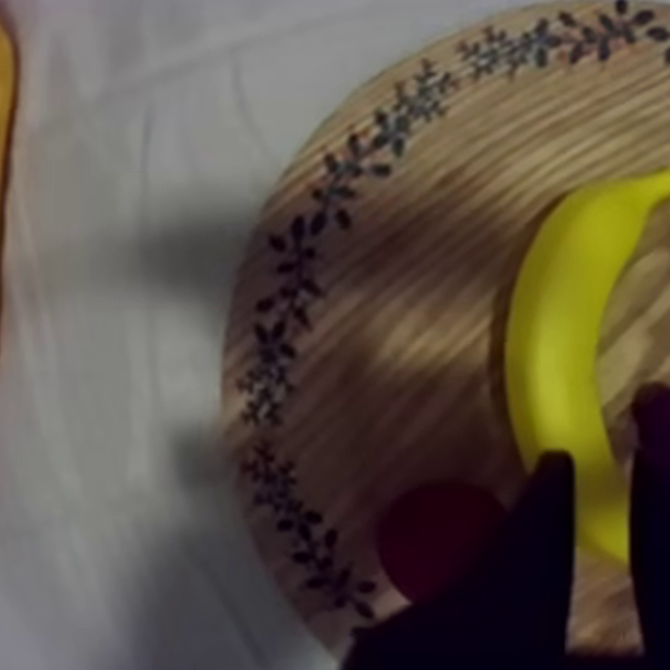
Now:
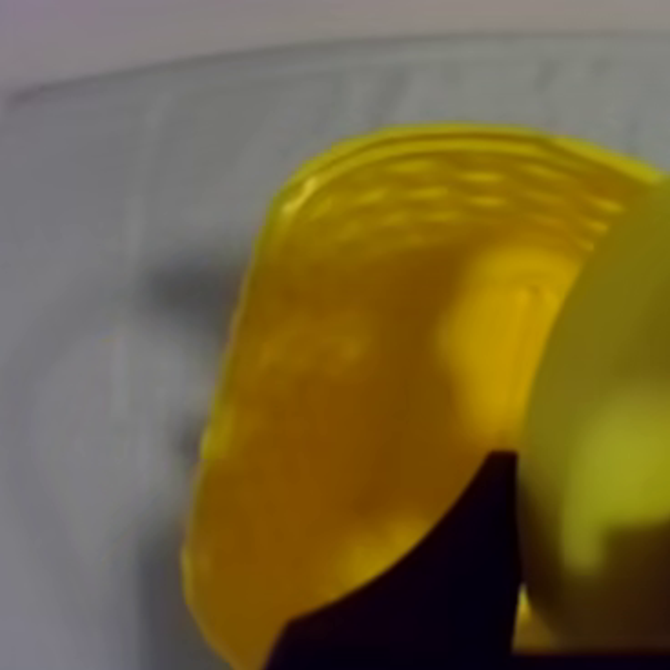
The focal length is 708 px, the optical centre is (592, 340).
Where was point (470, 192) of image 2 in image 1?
out of view
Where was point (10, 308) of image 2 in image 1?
out of view
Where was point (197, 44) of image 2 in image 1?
out of view
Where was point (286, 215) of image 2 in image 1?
out of view
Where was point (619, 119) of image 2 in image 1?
out of view
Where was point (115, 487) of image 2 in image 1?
out of view
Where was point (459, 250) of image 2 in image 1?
out of view
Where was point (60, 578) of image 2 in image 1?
out of view
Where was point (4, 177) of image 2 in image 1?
out of view
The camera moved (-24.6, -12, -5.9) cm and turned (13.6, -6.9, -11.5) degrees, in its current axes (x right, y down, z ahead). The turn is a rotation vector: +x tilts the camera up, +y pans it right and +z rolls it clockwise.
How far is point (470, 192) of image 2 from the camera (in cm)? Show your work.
Same point in image 1: out of view, so can't triangulate
Depth ≈ 29.1 cm
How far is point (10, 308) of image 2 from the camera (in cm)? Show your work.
Same point in image 1: out of view, so can't triangulate
Depth ≈ 33.3 cm
